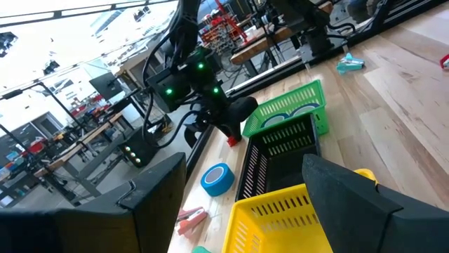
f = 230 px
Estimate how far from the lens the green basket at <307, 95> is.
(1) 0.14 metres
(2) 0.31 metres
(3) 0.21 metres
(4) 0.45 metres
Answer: 4
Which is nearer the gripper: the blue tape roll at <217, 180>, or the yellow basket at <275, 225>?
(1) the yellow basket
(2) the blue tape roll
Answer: 1
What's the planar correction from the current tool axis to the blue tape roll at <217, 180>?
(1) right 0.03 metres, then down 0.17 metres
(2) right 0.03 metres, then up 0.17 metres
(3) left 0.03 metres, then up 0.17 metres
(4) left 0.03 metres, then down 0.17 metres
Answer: 4
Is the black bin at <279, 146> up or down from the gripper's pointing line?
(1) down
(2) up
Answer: 1
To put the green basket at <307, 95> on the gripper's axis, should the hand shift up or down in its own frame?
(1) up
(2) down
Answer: 2
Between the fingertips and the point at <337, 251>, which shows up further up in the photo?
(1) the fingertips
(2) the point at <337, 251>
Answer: 1
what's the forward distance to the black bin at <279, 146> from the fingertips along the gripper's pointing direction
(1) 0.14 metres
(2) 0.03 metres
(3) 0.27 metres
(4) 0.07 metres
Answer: 3
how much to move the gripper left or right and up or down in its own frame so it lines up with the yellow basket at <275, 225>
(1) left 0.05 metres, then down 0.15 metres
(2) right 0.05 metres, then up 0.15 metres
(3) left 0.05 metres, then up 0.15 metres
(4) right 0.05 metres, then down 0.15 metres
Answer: 4
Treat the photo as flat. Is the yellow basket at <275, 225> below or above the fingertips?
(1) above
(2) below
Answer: 2
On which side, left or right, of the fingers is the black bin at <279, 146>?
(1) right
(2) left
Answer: 1
